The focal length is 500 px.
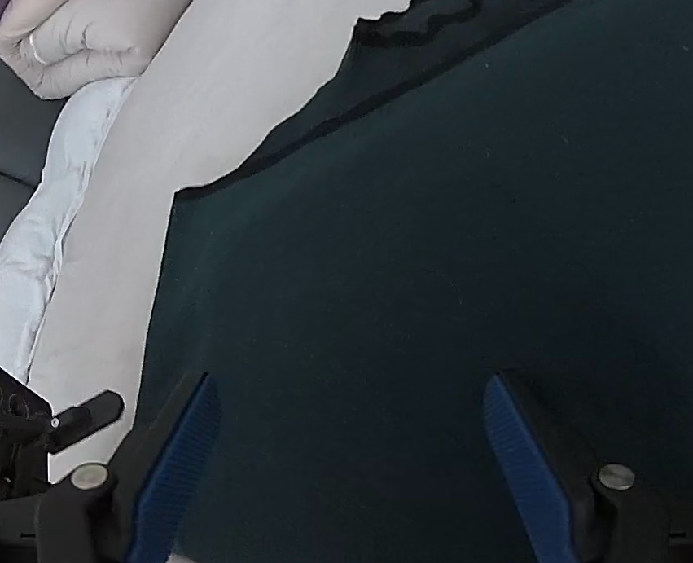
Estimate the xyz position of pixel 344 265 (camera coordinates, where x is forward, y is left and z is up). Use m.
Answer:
(0.199, 0.001, 0.006)

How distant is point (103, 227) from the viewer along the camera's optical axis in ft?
2.13

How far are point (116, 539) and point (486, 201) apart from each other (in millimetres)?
141

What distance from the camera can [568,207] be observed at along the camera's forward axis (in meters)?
0.14

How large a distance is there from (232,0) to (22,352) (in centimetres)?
75.5

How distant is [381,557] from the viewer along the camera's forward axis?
144mm

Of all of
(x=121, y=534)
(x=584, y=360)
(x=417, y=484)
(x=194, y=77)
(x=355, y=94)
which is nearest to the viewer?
(x=121, y=534)

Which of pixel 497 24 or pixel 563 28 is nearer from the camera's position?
pixel 563 28

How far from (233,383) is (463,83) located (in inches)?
6.56

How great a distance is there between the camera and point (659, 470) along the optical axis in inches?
3.76

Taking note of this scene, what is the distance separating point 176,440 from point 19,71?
156.0 cm

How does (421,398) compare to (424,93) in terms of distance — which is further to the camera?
(424,93)

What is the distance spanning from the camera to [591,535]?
6.5 cm

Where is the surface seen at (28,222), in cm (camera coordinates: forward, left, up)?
(99.1, 74.3, 12.5)

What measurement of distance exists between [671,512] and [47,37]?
4.536 feet

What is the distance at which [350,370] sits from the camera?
0.584ft

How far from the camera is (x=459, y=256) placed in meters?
0.16

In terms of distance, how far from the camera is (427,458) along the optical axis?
14.4 centimetres

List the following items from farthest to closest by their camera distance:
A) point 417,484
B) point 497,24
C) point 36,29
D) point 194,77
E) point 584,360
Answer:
1. point 36,29
2. point 194,77
3. point 497,24
4. point 417,484
5. point 584,360

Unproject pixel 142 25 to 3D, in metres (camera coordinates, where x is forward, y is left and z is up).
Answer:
(0.948, 0.461, 0.564)

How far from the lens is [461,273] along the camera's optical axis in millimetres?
157

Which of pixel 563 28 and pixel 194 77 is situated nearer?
pixel 563 28

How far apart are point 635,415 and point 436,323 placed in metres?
0.07
